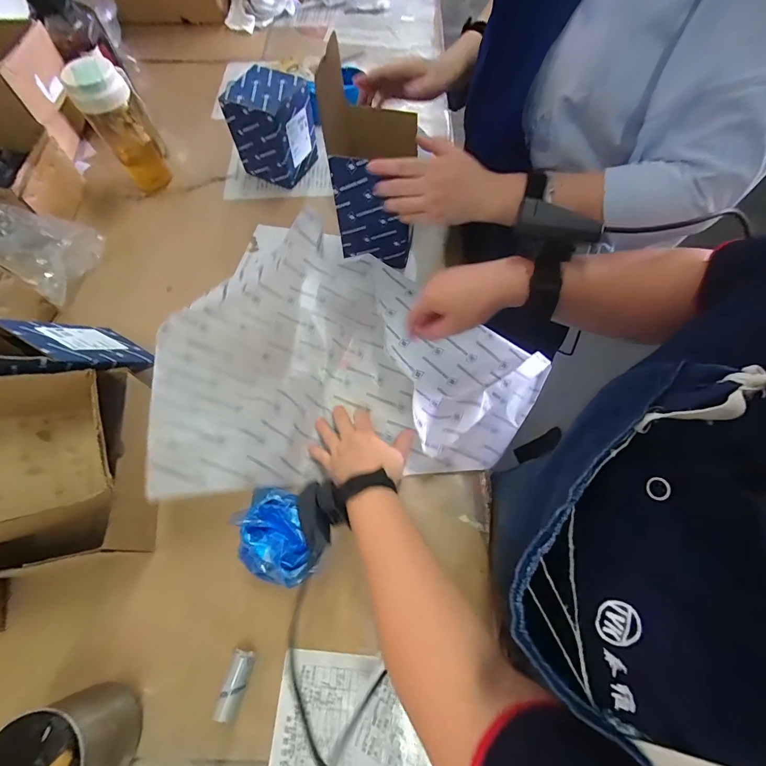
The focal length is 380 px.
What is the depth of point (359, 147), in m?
0.477
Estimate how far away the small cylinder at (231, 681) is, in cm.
38.0
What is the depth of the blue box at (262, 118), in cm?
66.9
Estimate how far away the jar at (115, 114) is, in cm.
64.1
